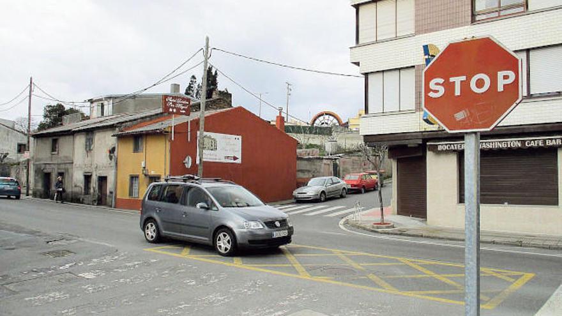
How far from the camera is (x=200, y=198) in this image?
34.7 ft

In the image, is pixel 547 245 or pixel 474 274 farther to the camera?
pixel 547 245

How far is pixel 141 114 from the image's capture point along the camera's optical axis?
32062 millimetres

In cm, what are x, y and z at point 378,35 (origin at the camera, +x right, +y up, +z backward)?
(405, 510, -1811)

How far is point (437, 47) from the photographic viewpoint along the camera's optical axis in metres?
16.3

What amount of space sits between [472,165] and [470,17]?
50.6ft

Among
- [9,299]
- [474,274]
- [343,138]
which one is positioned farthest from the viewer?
[343,138]

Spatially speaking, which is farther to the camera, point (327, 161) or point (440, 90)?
point (327, 161)

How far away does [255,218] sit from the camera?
9.59 metres

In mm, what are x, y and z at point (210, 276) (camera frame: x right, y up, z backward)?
(-1275, -2134, -7863)

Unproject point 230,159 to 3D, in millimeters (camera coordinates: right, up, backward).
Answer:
(-3226, -82, -28016)

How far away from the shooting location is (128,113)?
39062mm

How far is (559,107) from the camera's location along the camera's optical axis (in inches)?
553

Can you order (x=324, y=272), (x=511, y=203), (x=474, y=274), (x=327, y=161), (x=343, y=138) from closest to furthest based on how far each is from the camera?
(x=474, y=274)
(x=324, y=272)
(x=511, y=203)
(x=327, y=161)
(x=343, y=138)

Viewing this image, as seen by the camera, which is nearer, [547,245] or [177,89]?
[547,245]

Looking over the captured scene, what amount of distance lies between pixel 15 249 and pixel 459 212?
45.6ft

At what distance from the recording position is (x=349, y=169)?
41125 mm

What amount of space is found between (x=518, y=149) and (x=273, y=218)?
31.7ft

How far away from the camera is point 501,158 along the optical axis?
49.7 feet

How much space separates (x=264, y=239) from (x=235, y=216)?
824 mm

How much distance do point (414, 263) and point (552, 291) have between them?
2.69 m

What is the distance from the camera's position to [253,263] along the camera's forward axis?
29.5 ft

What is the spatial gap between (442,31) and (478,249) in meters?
15.8
